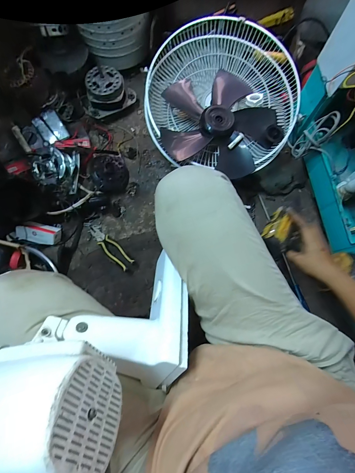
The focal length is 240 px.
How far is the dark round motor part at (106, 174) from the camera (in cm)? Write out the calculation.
Edge pixels: (110, 153), (111, 195)
Physical size across the view: about 13.5 cm
Apparent size = sqrt((111 - 110)^2 + (195 - 153)^2) = 42 px
Distance from the camera = focal length * physical size / apparent size = 240 * 13.5 / 42 = 77.1 cm
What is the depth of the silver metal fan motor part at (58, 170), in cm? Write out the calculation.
Edge pixels: (31, 170), (79, 170)
Physical size across the view: about 14.8 cm
Apparent size = 79 - 31 = 48 px
Distance from the camera = focal length * physical size / apparent size = 240 * 14.8 / 48 = 74.0 cm
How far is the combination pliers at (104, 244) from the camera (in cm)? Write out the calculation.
Edge pixels: (90, 223), (131, 264)
Physical size across the view: about 17.4 cm
Apparent size = sqrt((131 - 90)^2 + (264 - 223)^2) = 58 px
Distance from the camera = focal length * physical size / apparent size = 240 * 17.4 / 58 = 72.0 cm
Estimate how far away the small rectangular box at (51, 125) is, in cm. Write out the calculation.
Edge pixels: (42, 113), (60, 140)
Physical size across the view: about 10.6 cm
Apparent size = sqrt((60 - 42)^2 + (140 - 113)^2) = 32 px
Distance from the camera = focal length * physical size / apparent size = 240 * 10.6 / 32 = 79.5 cm
